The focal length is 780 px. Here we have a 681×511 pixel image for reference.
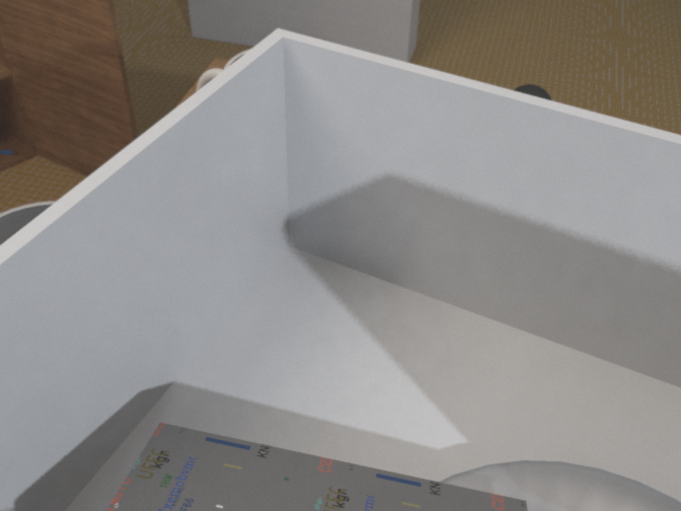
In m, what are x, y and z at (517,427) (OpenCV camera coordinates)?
(0.105, 0.102, 0.463)

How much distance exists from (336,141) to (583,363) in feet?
0.700

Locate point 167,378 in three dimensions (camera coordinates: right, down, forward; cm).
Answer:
(-10.5, 7.5, 47.4)

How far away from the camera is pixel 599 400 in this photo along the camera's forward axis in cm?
47.8

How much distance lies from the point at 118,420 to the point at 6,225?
13.2 cm

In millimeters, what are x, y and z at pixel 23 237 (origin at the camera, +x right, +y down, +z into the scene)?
(-132, -7, 328)

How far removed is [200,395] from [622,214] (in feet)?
0.884

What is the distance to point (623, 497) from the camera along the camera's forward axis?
16.25 inches

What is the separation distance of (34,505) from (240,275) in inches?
7.48

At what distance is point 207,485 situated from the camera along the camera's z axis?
36.3cm

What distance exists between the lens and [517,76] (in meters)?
2.410

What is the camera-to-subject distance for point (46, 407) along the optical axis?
1.226ft

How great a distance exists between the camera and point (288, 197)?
1.795 feet

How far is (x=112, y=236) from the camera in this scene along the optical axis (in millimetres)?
378

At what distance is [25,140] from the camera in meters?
2.034

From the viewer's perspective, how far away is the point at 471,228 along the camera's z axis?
488 mm

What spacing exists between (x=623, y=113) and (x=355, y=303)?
1967 mm
